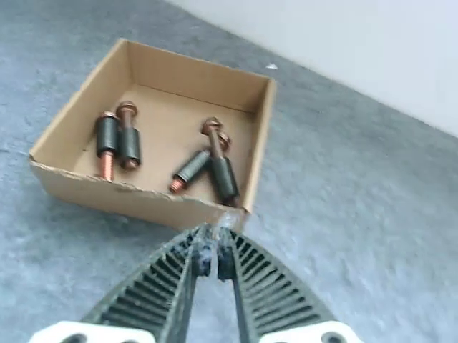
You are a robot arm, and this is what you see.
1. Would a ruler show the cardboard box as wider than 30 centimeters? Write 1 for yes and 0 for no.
0
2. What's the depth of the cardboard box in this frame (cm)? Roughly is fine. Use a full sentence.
The estimated depth of the cardboard box from the camera is 34 centimeters.
